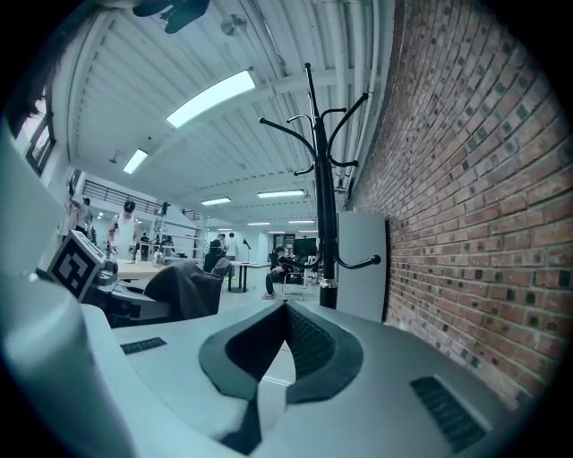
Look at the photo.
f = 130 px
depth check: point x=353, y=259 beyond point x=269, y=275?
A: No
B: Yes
A
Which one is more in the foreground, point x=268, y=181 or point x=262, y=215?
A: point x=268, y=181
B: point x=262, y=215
A
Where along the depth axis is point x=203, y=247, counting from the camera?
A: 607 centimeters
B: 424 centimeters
B
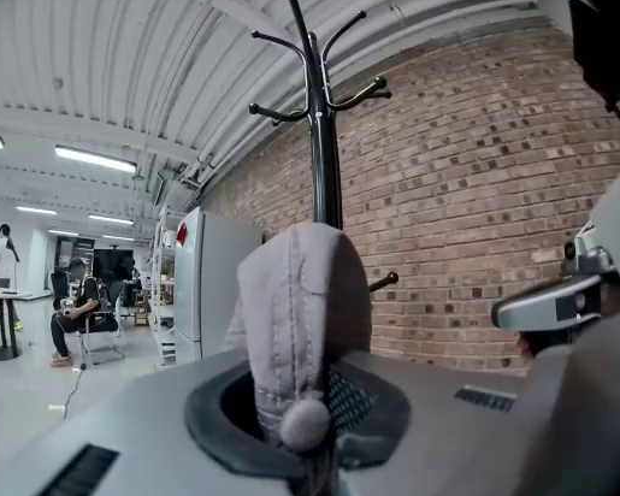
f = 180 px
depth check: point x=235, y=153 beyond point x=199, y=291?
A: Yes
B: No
A
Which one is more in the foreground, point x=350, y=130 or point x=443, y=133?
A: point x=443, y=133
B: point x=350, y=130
A
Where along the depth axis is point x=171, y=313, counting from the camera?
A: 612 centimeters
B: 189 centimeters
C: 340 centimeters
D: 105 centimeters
B
